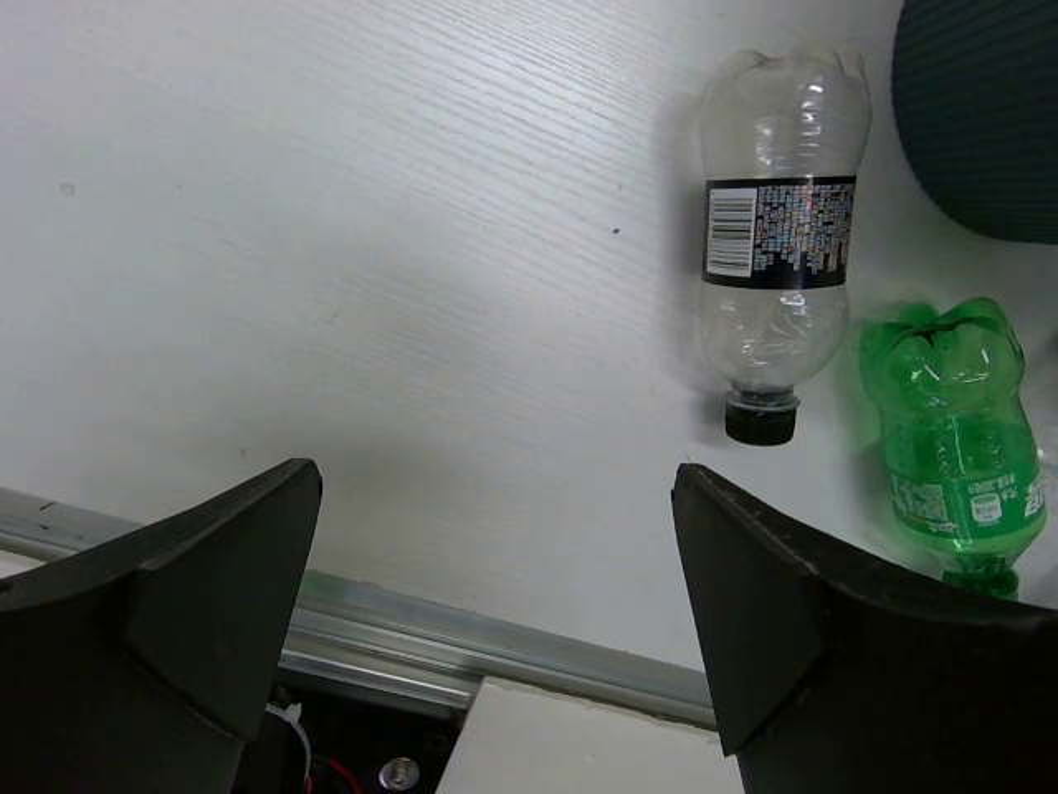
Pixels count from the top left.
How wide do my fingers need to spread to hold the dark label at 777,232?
roughly 5.3 cm
